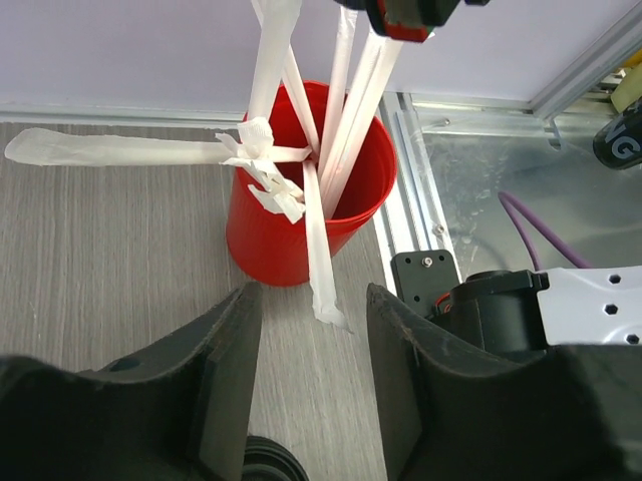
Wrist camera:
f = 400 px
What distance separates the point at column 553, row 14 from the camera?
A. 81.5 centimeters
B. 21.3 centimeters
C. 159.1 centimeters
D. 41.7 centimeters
D
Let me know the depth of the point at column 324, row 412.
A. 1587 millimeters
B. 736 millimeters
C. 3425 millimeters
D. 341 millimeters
D
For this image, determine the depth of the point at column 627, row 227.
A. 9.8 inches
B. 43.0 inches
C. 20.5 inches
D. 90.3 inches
C
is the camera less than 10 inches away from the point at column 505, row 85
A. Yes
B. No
B
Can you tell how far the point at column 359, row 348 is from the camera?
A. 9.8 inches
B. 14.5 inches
B
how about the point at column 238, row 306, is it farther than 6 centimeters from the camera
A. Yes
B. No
A
